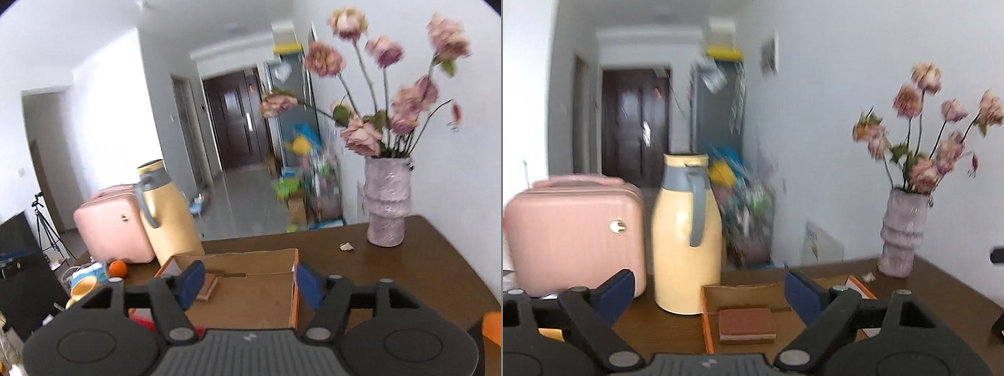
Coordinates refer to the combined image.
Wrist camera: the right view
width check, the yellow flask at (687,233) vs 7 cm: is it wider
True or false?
true
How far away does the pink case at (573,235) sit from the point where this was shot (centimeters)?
51.7 cm
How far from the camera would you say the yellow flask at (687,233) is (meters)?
0.509 m
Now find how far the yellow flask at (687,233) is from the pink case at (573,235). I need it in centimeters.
22.2 cm
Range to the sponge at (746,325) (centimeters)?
48.2 cm
